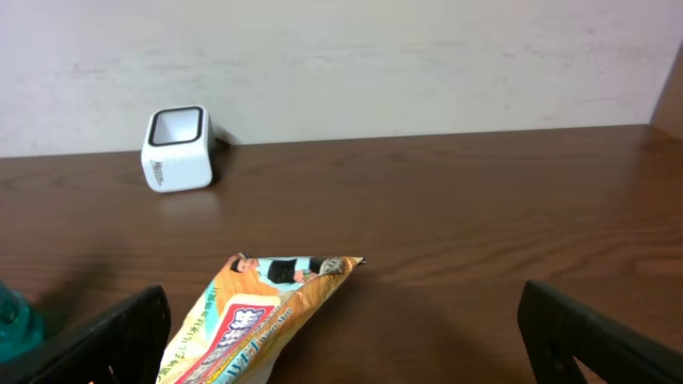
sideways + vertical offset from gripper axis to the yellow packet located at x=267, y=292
Go 5.3 centimeters to the left and 10.1 centimeters down.

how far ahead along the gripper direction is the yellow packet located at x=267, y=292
Around 12.6 centimeters forward.

